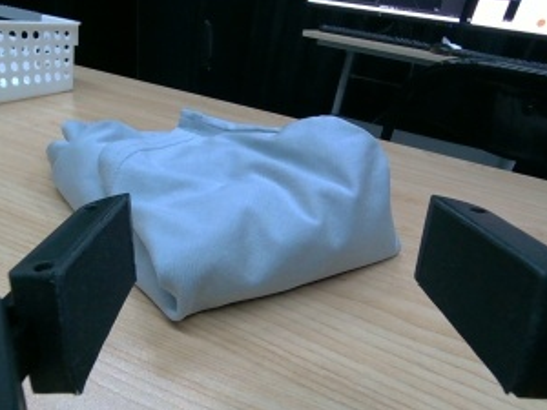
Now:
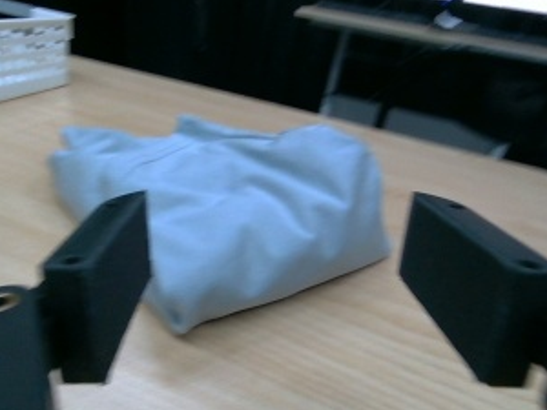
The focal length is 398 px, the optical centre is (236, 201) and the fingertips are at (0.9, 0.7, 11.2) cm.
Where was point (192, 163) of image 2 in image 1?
[194, 152]
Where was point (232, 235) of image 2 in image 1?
[233, 218]
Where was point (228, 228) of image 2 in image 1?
[229, 211]
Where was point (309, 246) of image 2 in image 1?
[315, 233]
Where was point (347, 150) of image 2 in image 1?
[354, 138]
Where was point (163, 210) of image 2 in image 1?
[162, 194]
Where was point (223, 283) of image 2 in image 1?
[223, 266]
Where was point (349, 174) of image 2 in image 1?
[356, 162]
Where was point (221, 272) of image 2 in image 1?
[221, 254]
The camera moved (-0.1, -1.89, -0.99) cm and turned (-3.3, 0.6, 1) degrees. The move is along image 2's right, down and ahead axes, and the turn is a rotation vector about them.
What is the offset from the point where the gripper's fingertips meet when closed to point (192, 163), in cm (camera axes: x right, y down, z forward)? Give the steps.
Match in image 1: (194, 152)
Lens distortion: small
With the camera's turn undone = (194, 152) rotated by (3.3, -0.6, -1) degrees = (188, 129)
Parallax in y = 129 - 163 = -34 px
Pixels from centre = 129 - 201 = -72 px
Depth = (focal length · move down - pixels from centre · move ahead) / parallax = (398 · (-1.89) - (-72) · (-0.99)) / (-34) = (-752.22 - 71.28) / (-34) = -823.5 / (-34) = 24.2 cm
Right of the camera = (x - centre x) · depth / focal length = (192 - 236) · 24.2 / 398 = -2.7 cm
Down from the camera = (y - centre y) · depth / focal length = (163 - 201) · 24.2 / 398 = -2.3 cm
Offset = (right, down, depth) - fingertips = (-2.7, -2.3, 24.2) - (0.9, 0.7, 11.2) = (-3.6, -3.0, 13.0) cm
Between the fingers? no
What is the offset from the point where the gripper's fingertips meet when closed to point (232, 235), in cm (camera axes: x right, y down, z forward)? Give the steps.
Match in image 1: (233, 218)
Lens distortion: small
With the camera's turn undone = (233, 218) rotated by (3.3, -0.6, -1) degrees = (229, 195)
Parallax in y = 195 - 235 = -40 px
Pixels from centre = 195 - 201 = -6 px
Depth = (focal length · move down - pixels from centre · move ahead) / parallax = (398 · (-1.89) - (-6) · (-0.99)) / (-40) = (-752.22 - 5.94) / (-40) = -758.16 / (-40) = 19.0 cm
Right of the camera = (x - centre x) · depth / focal length = (232 - 236) · 19.0 / 398 = -0.2 cm
Down from the camera = (y - centre y) · depth / focal length = (235 - 201) · 19.0 / 398 = 1.6 cm
Offset = (right, down, depth) - fingertips = (-0.2, 1.6, 19.0) - (0.9, 0.7, 11.2) = (-1.1, 0.9, 7.8) cm
Between the fingers? no
